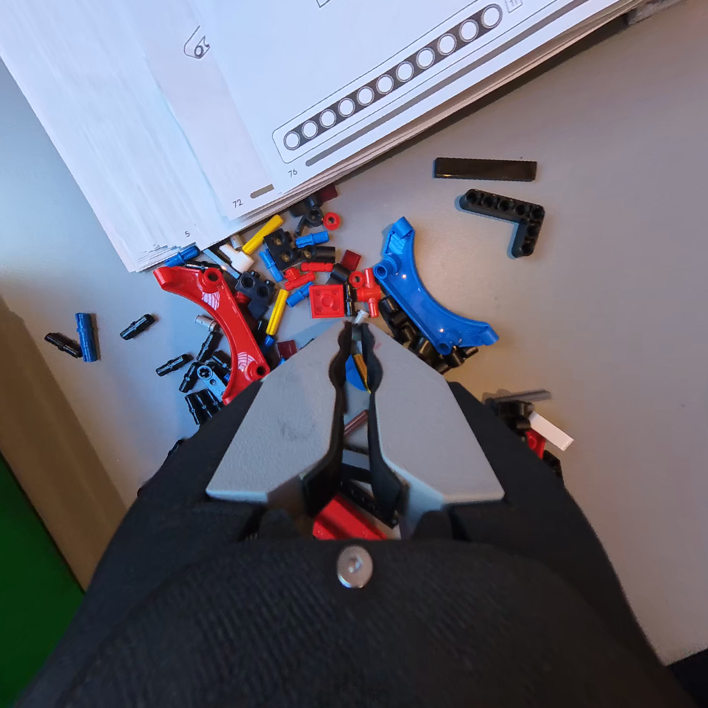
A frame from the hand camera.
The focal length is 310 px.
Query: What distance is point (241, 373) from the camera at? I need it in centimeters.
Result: 15.1
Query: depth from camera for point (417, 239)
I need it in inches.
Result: 5.9
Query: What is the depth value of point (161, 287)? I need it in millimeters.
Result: 139
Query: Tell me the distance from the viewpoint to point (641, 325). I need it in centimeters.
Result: 16.2
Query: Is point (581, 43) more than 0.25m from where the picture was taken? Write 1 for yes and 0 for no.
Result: 0
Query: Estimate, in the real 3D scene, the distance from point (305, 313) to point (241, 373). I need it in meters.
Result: 0.043
